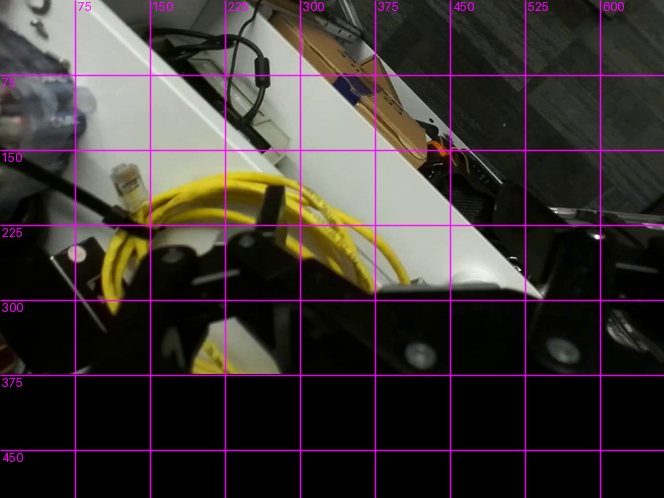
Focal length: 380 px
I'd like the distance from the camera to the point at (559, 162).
6.1 ft, roughly.

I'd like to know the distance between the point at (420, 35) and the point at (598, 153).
About 3.4 ft apart.

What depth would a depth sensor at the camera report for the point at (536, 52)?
The depth is 5.8 ft.

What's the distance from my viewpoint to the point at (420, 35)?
Approximately 6.1 ft.

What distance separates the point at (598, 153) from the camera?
Somewhere near 6.0 ft.

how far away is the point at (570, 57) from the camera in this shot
Its depth is about 5.7 ft.

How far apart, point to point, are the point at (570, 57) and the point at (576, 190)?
~2.1 ft

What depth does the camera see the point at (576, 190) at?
The depth is 6.2 ft.

